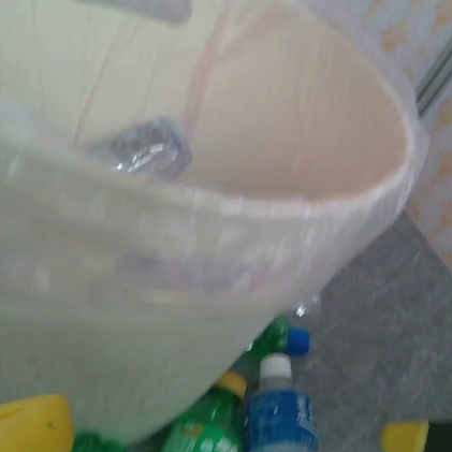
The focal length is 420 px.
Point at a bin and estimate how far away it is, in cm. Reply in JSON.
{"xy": [92, 291], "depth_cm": 14.8}
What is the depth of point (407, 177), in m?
0.18
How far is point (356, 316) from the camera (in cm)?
55.7
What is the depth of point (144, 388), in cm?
24.4
